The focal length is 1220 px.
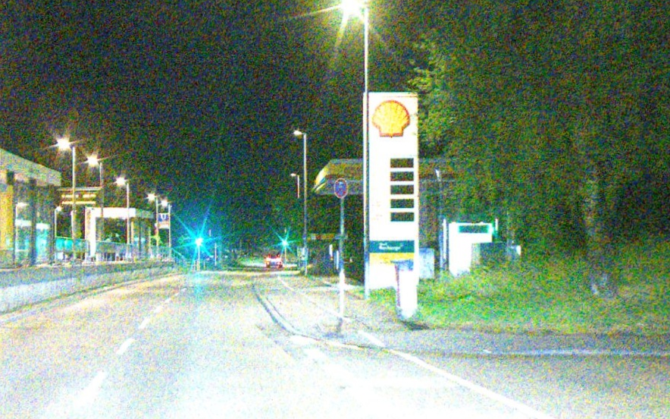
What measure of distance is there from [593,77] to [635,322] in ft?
13.4

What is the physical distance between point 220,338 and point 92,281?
26095mm

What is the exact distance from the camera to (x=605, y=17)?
2056 centimetres

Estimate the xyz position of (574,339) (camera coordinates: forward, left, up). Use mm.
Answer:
(19902, -3791, -1977)

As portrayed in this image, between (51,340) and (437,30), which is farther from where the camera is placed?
(437,30)

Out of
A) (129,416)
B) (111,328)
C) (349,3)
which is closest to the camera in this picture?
(129,416)

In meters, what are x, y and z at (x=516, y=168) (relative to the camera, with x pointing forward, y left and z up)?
(25.13, -3.63, 0.79)

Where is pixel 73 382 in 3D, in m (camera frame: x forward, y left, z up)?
(13.62, 2.95, -1.86)

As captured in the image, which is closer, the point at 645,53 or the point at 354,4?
the point at 645,53

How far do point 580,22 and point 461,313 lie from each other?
5.60 meters

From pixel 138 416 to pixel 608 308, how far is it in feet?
41.6

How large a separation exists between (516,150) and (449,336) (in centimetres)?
525

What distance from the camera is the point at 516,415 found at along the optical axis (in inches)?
456

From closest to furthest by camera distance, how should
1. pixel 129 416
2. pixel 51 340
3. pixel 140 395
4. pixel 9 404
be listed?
pixel 129 416, pixel 9 404, pixel 140 395, pixel 51 340

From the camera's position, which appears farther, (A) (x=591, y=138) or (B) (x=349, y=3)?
(B) (x=349, y=3)

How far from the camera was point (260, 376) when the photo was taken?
1496cm

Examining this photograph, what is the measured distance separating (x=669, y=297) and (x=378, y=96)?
18.1 m

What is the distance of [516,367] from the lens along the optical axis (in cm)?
1630

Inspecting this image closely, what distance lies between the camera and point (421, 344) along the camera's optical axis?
20729mm

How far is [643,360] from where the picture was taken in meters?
17.1

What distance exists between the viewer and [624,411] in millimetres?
11849

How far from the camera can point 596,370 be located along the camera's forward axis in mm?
15990

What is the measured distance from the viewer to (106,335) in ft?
69.1
